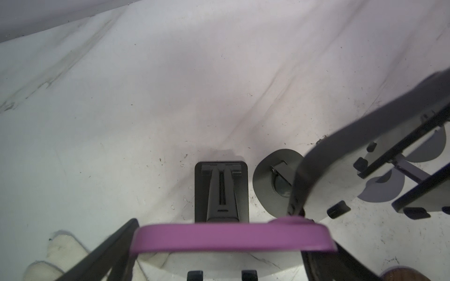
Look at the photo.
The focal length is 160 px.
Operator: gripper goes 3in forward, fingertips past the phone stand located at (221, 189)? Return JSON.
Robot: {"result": true}
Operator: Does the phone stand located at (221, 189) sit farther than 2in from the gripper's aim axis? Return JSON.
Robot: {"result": false}
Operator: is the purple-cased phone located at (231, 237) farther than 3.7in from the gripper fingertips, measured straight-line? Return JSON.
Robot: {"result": false}
